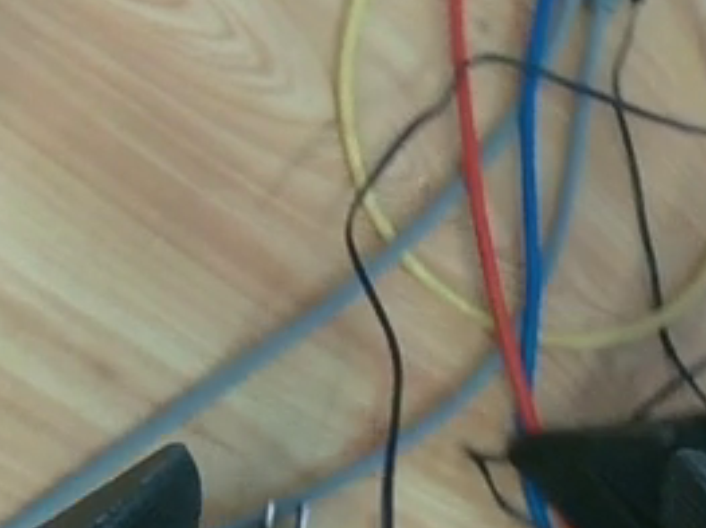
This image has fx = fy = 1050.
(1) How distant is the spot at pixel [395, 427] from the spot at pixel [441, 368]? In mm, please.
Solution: My estimate is 33 millimetres.
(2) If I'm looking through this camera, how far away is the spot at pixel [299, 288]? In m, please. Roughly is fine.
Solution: 0.38 metres.
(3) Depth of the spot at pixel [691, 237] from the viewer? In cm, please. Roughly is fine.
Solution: Its depth is about 47 centimetres.
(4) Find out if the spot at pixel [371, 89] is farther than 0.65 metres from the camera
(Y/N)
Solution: N.
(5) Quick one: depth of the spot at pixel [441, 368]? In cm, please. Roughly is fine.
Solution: The depth is 40 centimetres.
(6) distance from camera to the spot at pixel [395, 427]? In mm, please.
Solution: Estimated at 386 millimetres.
